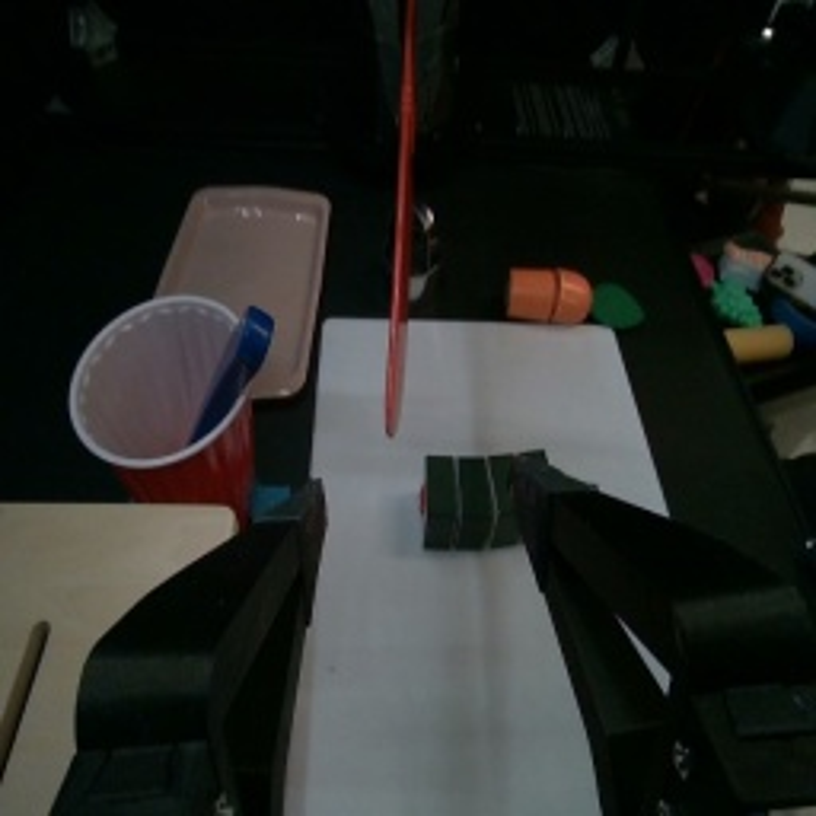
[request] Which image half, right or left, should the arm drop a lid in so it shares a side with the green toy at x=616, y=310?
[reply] right
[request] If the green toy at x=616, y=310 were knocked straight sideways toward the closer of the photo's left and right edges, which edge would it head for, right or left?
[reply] right
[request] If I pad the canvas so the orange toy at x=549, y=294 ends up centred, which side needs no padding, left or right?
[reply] left
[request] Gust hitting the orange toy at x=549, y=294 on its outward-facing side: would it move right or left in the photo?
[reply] left
